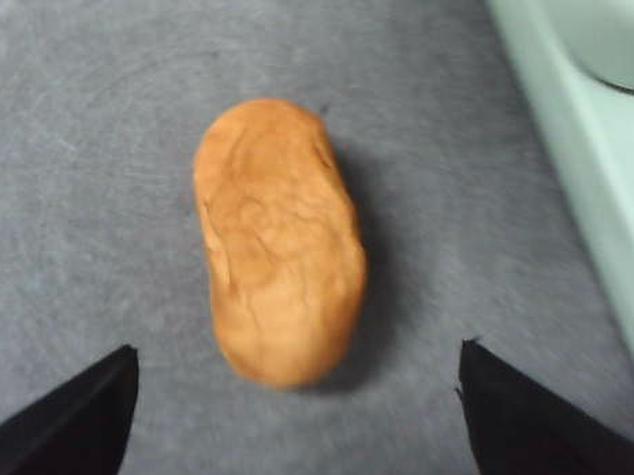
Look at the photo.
Does the potato seen at <278, 238> lie farther from the camera than pixel <491, 369>? Return a boolean.
=> True
Which one is more distant from the lens: pixel <145, 123> or pixel <45, 416>?
=> Pixel <145, 123>
Which lies at the greater depth: pixel <503, 204> or pixel <291, 167>?
=> Pixel <503, 204>
Give the 3D distance separating the potato seen at <278, 238> and pixel <45, 416>. Measure in m.
=> About 0.096 m
Depth reading at pixel <360, 37>, in m?
=> About 0.247 m
Is pixel <179, 325> less than 0.52 m out from the lens? Return a boolean.
=> True
